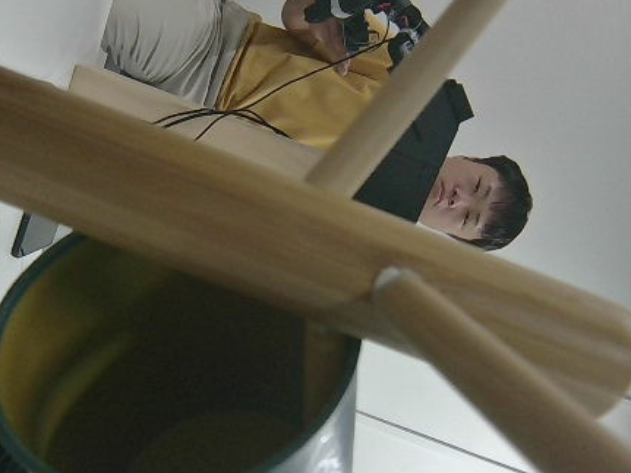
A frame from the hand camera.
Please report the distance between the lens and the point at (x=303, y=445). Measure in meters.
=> Looks like 0.122 meters.
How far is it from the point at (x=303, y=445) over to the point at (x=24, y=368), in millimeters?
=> Roughly 67 millimeters in a straight line.
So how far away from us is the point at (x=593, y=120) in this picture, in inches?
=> I'd estimate 91.1 inches.
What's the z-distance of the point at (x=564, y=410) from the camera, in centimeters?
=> The depth is 9.2 centimeters.
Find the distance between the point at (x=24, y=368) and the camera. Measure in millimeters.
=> 146 millimeters.
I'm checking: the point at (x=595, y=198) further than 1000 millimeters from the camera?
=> Yes.
